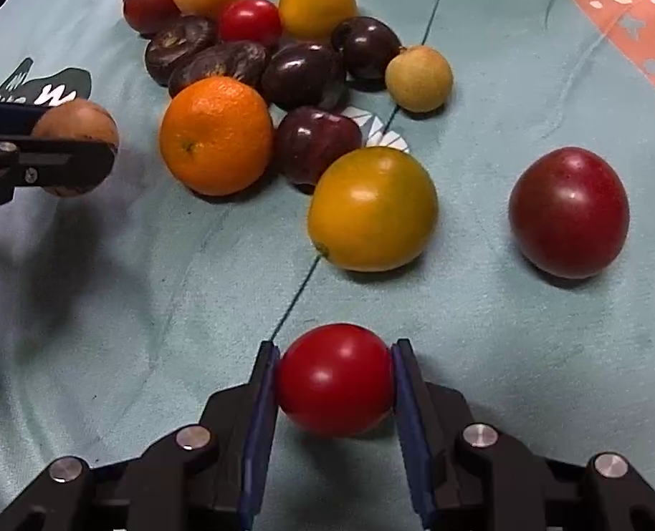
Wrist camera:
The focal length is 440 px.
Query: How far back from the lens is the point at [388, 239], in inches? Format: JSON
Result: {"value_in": 4.8}
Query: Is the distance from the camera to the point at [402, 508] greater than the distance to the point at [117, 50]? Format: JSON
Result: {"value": false}
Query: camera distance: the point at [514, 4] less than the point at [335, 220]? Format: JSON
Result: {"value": false}
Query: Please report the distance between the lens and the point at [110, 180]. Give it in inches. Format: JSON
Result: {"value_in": 7.3}
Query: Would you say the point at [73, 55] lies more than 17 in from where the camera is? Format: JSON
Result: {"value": false}
